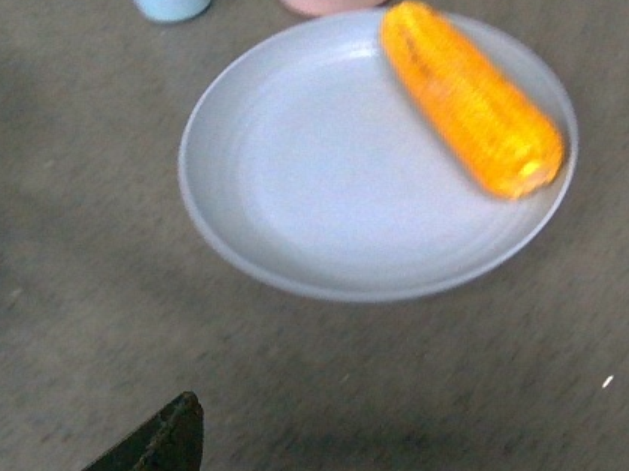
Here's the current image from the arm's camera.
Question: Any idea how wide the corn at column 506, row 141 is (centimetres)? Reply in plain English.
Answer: 4.7 cm wide.

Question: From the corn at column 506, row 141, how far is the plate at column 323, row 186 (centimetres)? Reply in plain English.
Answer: Estimated: 11.0 cm.

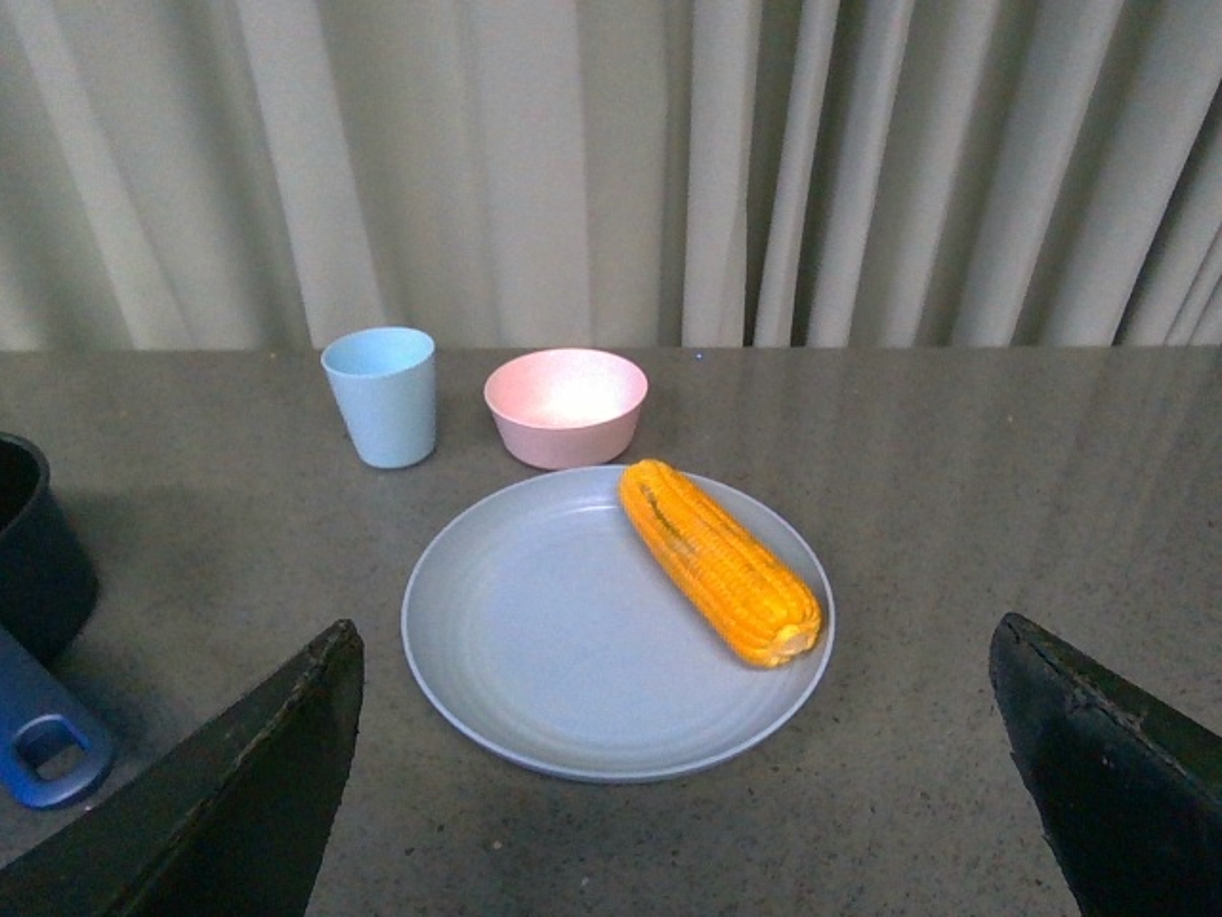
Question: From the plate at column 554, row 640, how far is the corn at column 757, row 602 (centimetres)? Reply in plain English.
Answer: Estimated: 11.0 cm.

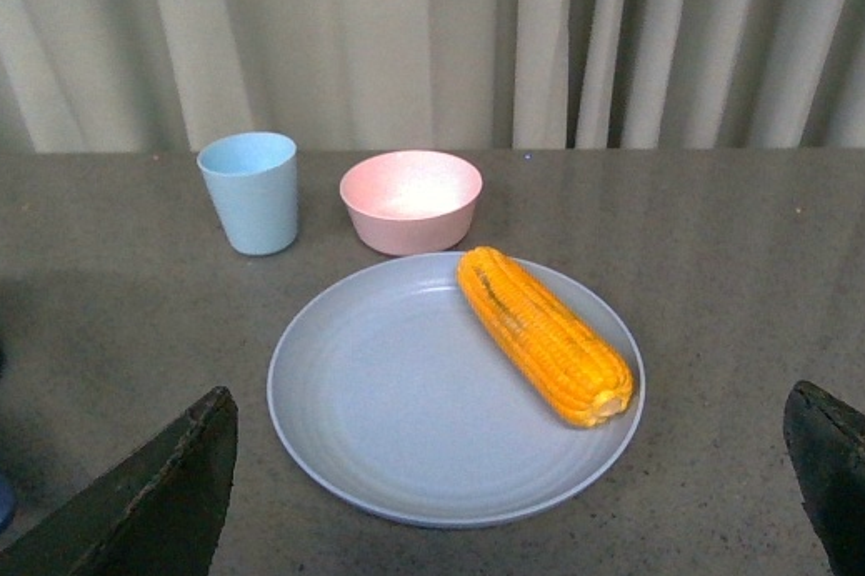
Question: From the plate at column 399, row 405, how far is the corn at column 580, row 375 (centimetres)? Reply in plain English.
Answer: Estimated: 11.3 cm.

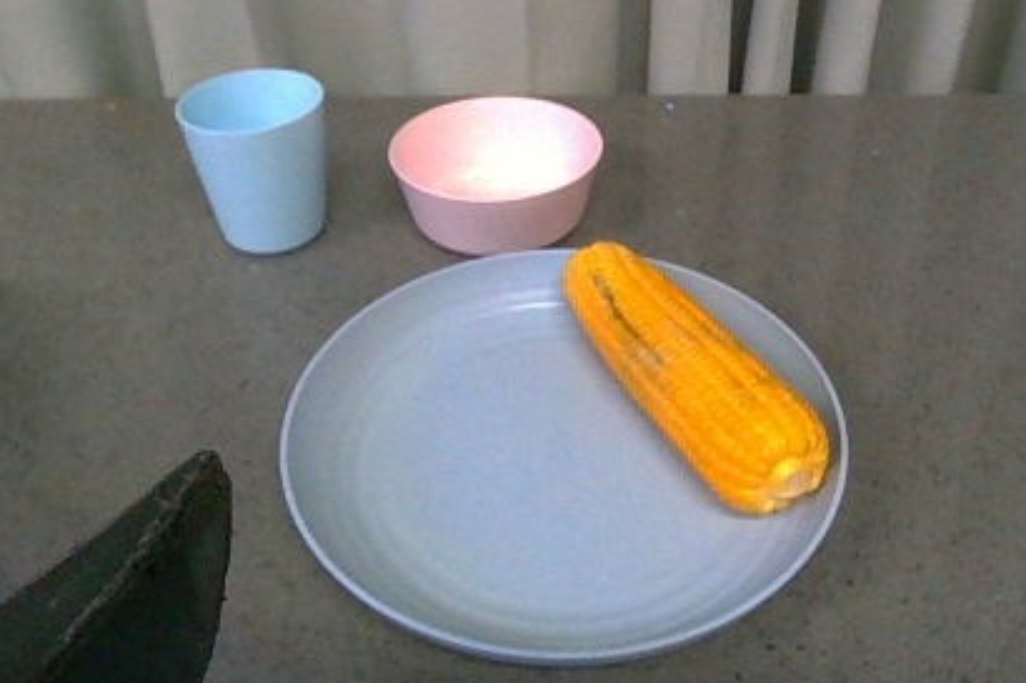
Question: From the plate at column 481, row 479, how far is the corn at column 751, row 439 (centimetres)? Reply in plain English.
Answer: Estimated: 11.2 cm.

